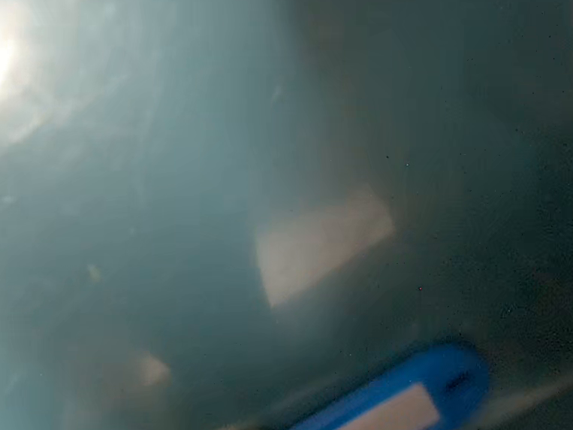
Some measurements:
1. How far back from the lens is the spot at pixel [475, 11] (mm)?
About 64mm.
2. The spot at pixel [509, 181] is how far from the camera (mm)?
About 77mm.
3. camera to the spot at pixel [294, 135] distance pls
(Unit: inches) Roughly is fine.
About 3in.
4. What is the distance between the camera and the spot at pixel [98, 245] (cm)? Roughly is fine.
About 7cm.
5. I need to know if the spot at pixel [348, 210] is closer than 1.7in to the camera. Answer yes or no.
No.
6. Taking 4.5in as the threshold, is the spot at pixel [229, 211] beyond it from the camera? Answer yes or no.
No.
